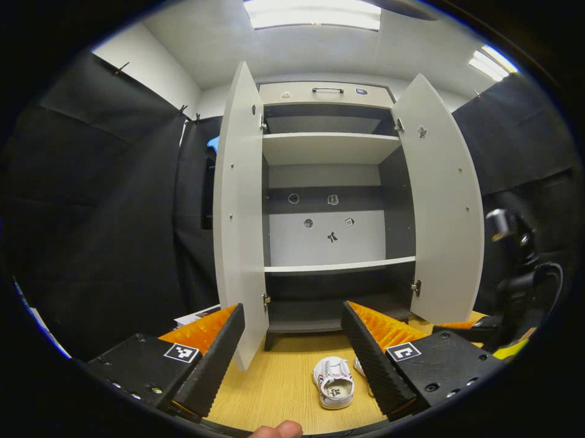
Of the spot at (395,156) and the spot at (215,147), the more remote from the camera is the spot at (215,147).
Looking through the camera, the spot at (439,223) is about 36.2 cm away.
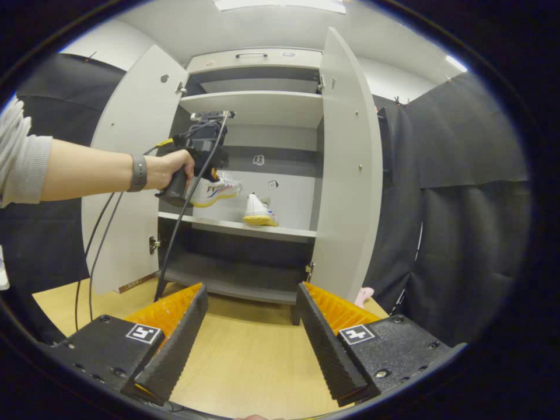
Of the spot at (251,345) and the spot at (362,216), the more remote from the camera is the spot at (251,345).
Looking through the camera, the spot at (350,192) is about 27.5 cm away.
